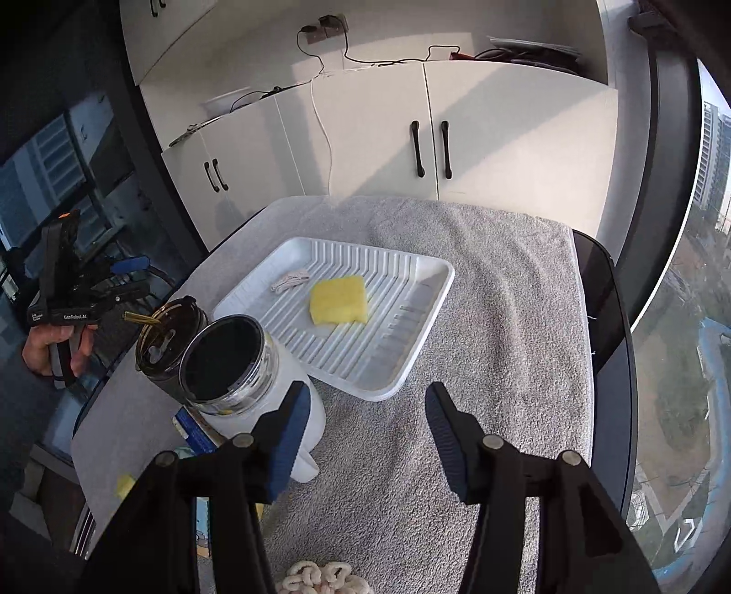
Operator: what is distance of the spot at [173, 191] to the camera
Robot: 98.5 centimetres
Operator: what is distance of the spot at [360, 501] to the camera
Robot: 19.5 centimetres
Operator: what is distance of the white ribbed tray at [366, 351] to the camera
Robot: 29.5 centimetres
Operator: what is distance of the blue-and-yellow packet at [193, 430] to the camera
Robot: 20.4 centimetres
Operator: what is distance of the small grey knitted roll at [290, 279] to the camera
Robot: 38.3 centimetres
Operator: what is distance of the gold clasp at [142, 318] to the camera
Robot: 18.6 centimetres
